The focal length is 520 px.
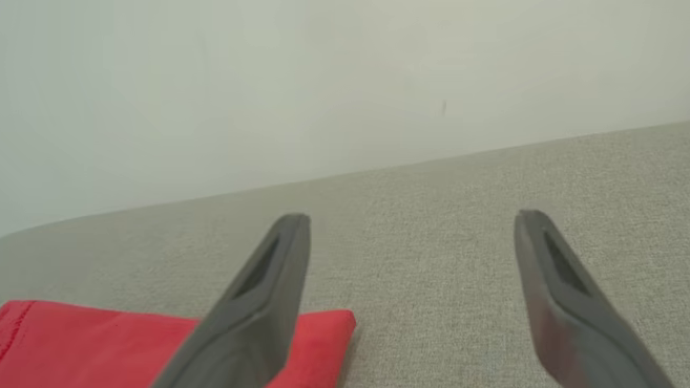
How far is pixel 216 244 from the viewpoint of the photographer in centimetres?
41.5

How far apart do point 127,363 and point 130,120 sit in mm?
540

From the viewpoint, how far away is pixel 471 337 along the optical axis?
0.780 ft

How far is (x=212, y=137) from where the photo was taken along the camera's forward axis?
0.71 metres

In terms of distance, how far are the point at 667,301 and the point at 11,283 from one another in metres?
0.50

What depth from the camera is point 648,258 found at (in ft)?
0.80

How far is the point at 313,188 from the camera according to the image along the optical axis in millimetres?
478

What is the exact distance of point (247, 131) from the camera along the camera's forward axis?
0.70m

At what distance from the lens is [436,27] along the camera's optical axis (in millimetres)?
568

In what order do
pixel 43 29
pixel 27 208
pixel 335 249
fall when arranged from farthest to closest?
pixel 27 208 → pixel 43 29 → pixel 335 249

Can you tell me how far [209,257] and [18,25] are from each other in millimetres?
521

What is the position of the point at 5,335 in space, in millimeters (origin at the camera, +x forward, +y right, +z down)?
(308, -185, 78)

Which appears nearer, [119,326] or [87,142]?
[119,326]

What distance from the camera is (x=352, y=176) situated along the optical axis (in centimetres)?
47.6

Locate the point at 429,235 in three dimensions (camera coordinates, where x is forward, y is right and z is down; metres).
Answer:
(0.331, 0.055, 0.027)

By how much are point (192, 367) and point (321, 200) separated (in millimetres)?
365

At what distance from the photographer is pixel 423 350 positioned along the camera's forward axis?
241mm

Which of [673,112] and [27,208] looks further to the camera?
[27,208]

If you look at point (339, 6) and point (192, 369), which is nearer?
point (192, 369)

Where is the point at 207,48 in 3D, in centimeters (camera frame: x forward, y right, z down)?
(66.1, -16.2, -17.5)

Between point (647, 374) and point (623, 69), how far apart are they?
555 millimetres

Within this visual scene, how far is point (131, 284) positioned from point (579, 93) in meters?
0.48

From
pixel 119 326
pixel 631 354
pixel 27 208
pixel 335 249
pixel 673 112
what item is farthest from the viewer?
pixel 27 208
